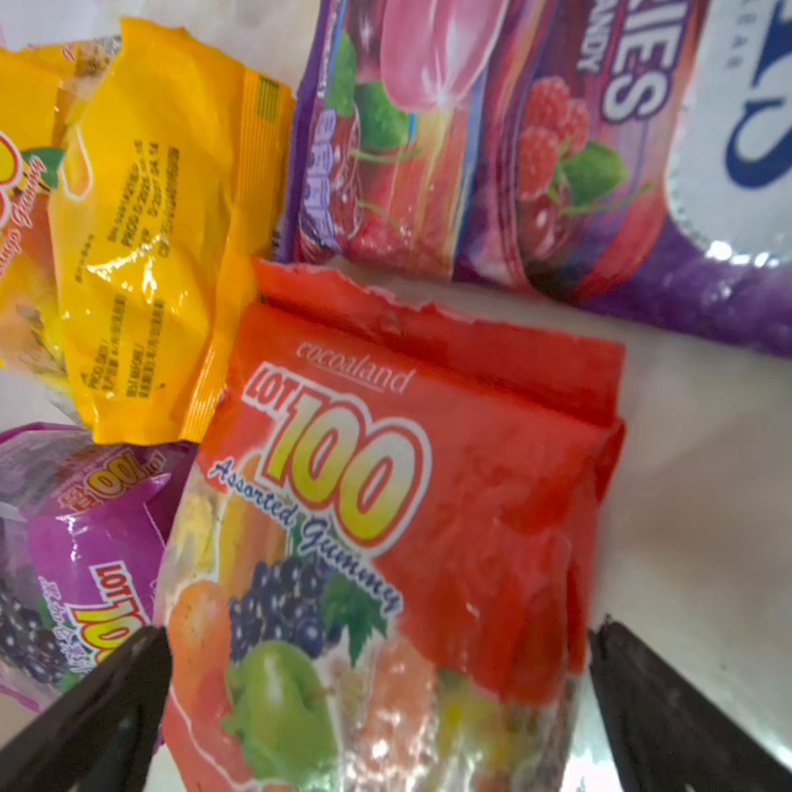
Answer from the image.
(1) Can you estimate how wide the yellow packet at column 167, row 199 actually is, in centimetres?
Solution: About 7.3 centimetres
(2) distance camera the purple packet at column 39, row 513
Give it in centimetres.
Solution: About 17.7 centimetres
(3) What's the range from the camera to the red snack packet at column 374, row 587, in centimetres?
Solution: About 9.8 centimetres
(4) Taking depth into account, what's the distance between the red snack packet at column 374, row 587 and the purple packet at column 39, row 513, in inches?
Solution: About 6.1 inches
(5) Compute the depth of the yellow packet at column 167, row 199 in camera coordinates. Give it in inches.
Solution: About 5.4 inches
